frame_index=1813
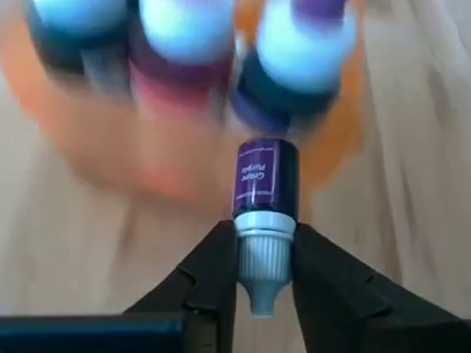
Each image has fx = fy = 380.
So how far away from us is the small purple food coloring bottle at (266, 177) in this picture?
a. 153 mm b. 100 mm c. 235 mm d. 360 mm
b.
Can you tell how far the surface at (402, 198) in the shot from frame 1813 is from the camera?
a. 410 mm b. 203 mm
b.
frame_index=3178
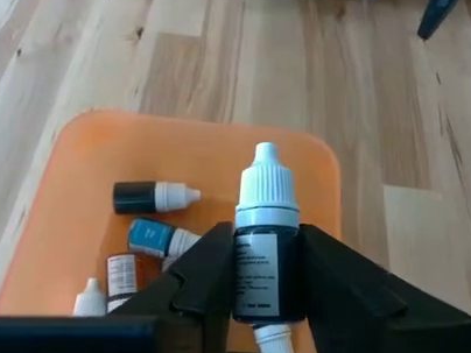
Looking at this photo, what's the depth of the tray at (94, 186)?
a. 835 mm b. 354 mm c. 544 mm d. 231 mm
d.
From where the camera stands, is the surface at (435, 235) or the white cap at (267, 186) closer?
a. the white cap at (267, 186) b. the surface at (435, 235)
a.
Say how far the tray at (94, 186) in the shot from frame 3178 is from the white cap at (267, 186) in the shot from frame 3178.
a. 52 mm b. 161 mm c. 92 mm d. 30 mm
b.
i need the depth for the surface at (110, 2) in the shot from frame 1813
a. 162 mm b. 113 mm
b.
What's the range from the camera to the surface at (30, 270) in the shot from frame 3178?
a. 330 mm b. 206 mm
b.
